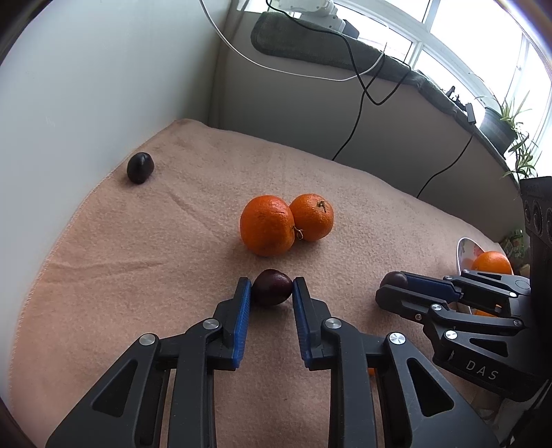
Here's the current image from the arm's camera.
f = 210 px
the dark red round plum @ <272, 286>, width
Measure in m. Roughly 0.022m.
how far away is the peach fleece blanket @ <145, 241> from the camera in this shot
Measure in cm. Roughly 12.7cm from the viewpoint.
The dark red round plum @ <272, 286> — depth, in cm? The dark red round plum @ <272, 286> sits about 11.3cm away.
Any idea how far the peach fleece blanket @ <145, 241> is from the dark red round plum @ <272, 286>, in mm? Roughly 91mm.
